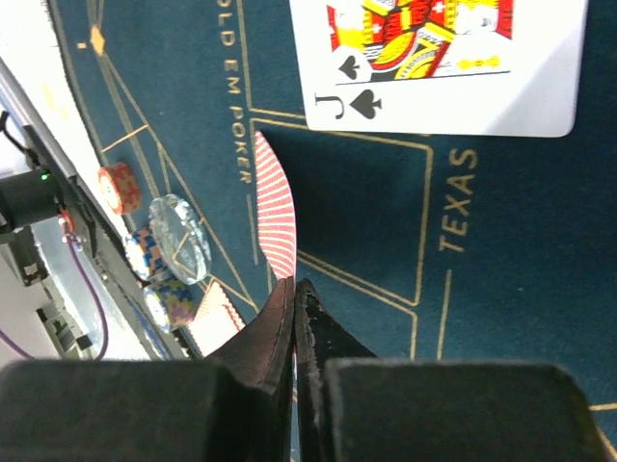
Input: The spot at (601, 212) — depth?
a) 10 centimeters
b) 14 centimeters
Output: a
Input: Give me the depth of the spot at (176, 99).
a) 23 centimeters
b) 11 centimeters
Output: a
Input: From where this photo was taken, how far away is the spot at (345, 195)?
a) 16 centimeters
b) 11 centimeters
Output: a
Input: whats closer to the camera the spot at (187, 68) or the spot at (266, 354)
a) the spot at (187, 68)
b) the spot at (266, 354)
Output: b
